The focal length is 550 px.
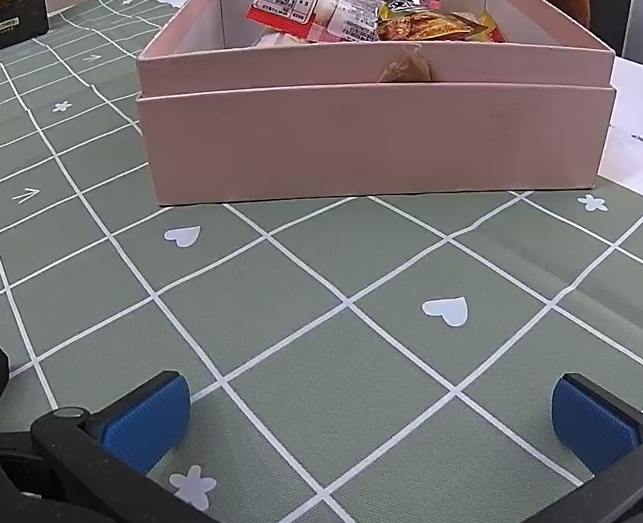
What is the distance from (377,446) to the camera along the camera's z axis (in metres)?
0.144

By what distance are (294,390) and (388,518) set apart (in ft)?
0.160

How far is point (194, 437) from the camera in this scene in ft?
0.487

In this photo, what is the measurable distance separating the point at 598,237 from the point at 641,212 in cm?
3.3

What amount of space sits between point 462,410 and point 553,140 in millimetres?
129

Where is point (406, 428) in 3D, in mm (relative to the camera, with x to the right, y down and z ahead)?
(23, 46, 148)

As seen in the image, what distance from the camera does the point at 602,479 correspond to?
6.6cm

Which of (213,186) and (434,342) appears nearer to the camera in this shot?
(434,342)

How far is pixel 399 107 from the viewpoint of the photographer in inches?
8.17

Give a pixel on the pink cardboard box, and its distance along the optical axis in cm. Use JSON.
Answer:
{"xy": [374, 140], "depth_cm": 21.7}

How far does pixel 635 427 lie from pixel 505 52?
0.155 m

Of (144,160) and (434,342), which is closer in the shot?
(434,342)

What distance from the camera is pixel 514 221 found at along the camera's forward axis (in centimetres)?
21.7

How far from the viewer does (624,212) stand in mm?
219

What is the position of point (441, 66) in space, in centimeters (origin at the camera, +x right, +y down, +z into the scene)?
(4.5, -7.5, 20.0)

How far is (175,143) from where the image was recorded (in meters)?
0.217

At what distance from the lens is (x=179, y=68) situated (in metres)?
0.200

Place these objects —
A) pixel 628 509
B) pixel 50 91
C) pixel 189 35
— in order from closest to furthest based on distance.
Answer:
pixel 628 509, pixel 189 35, pixel 50 91
